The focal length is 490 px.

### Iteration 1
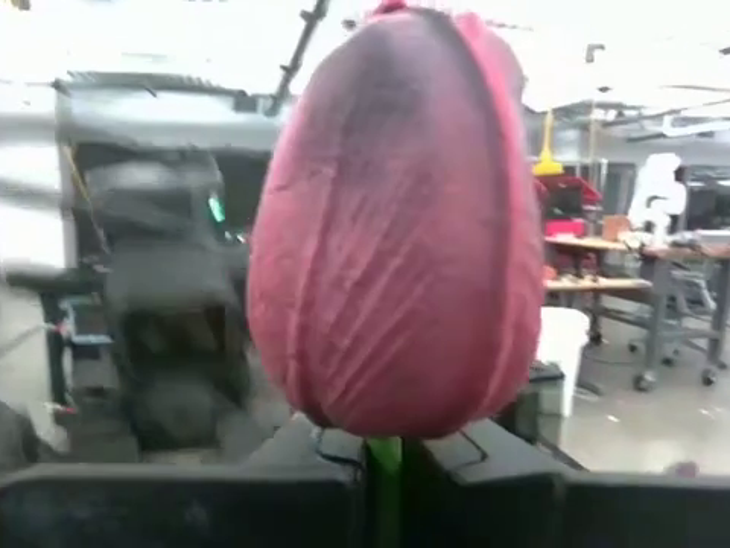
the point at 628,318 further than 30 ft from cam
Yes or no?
No

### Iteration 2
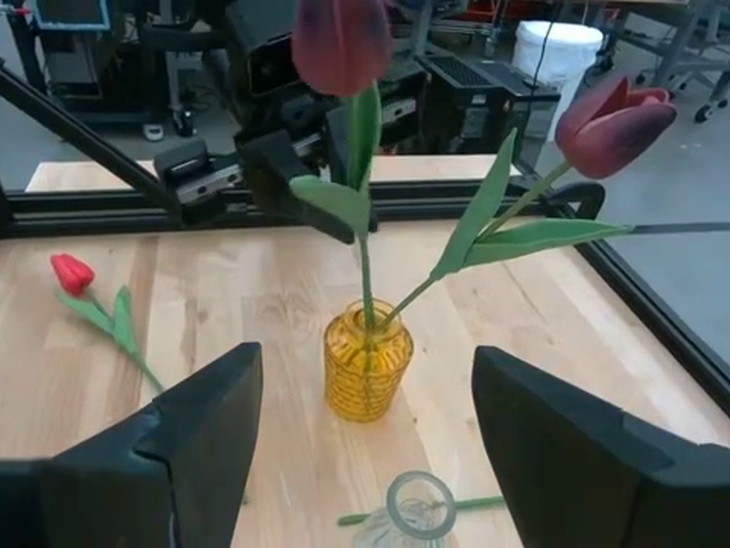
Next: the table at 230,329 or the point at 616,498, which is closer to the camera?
the point at 616,498

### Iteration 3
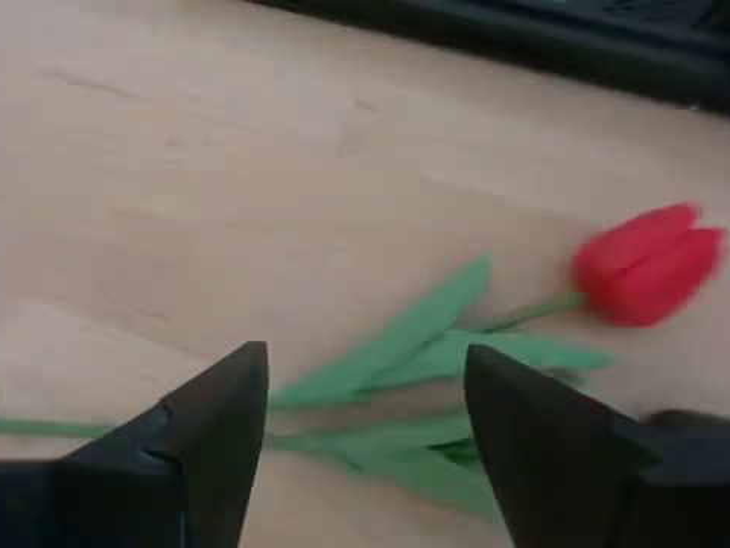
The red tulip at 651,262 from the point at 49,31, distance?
My estimate is 0.9 ft.

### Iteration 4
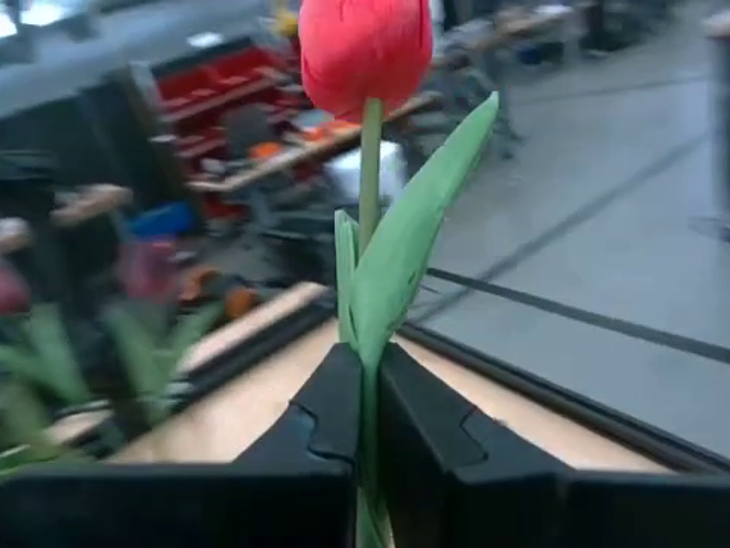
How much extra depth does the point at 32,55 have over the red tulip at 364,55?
The point at 32,55 is 11.6 ft farther back.
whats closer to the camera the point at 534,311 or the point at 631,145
Looks like the point at 534,311.
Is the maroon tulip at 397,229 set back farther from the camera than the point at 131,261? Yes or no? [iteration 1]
No
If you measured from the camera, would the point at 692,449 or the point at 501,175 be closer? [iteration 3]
Pretty sure it's the point at 692,449.
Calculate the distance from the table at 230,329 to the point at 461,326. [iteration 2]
Roughly 0.8 ft in a straight line.
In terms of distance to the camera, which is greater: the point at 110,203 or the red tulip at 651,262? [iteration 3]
Looks like the point at 110,203.
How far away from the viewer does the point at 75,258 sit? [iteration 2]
1.8 ft or so.
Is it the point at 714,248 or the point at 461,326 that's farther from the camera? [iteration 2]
The point at 714,248 is deeper.
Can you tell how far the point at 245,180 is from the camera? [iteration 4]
Its depth is about 10.3 ft.
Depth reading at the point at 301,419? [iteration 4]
Close to 0.2 ft.
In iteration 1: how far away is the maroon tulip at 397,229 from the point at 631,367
Close to 14.4 ft.
